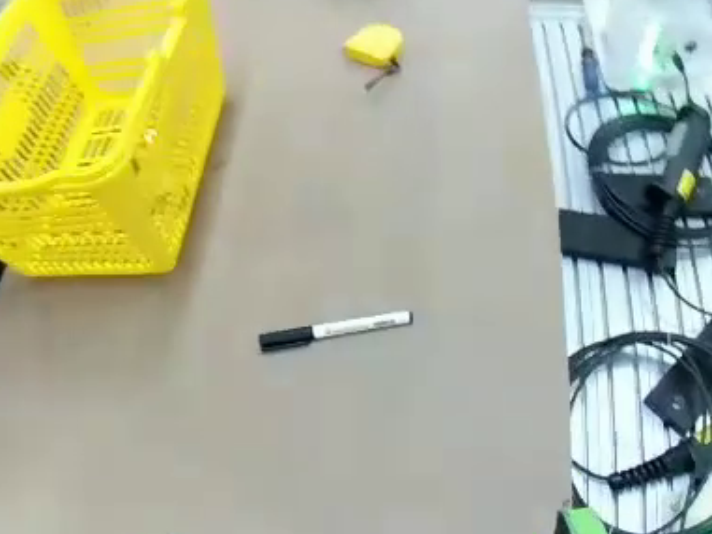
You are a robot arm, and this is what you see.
1. What's the range from the camera to the spot at 228,463? Roughly is fine.
~0.54 m
2. Is the distance from the camera to the spot at 546,393 greater than the distance to the spot at 675,236? (Y/N)
N
3. camera to the spot at 296,185 distance pls
Roughly is fine.
~0.70 m
4. How far away from the viewer does the spot at 395,394 sit? Roughly is fine.
~0.55 m
5. What's the distance from my viewpoint to the spot at 490,232? Roughly is fine.
~0.63 m
6. From where this photo was taken, how far away is the spot at 256,508? Roughly is fine.
~0.51 m
